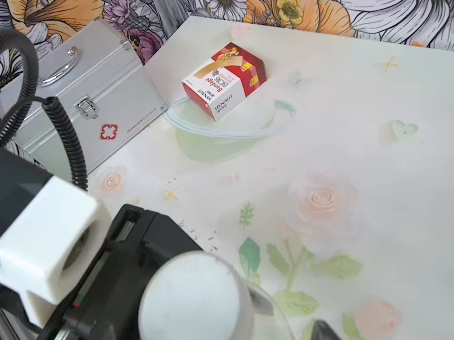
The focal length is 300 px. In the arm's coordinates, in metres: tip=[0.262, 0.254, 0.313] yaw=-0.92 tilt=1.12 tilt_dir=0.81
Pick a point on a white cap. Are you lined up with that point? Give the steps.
White cap: pixel (192, 309)
Where the gripper would land if lowered vertically: (214, 334)
Error right in the image ≈ -0.008 m
Error up in the image ≈ 0.007 m
Image right, in the arm's axes = (cos(yaw), sin(yaw)) = (cos(-0.92), sin(-0.92)) = (0.606, -0.796)
Image up, in the arm's axes = (-sin(yaw), cos(yaw)) = (0.796, 0.606)
Move = error right × image right + error up × image up = -0.008 × (0.606, -0.796) + 0.007 × (0.796, 0.606) = (0.001, 0.011) m
Goal = tip + move = (0.262, 0.254) + (0.001, 0.011) = (0.263, 0.265) m
Length of the move = √(0.001² + 0.011²) = 0.011 m
Lined up (within 0.02 m)? 0.011 < 0.02, so yes
